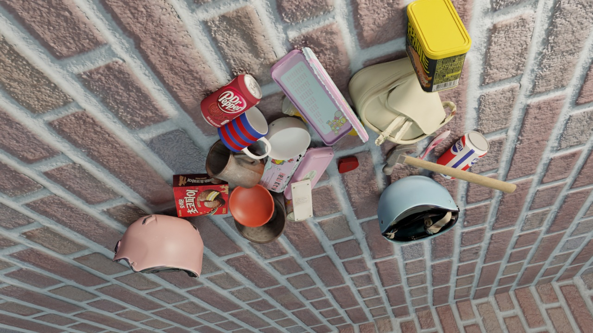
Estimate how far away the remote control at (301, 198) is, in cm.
110.1
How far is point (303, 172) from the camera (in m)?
1.037
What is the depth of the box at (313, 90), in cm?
79.9
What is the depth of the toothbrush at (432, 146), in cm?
110.1
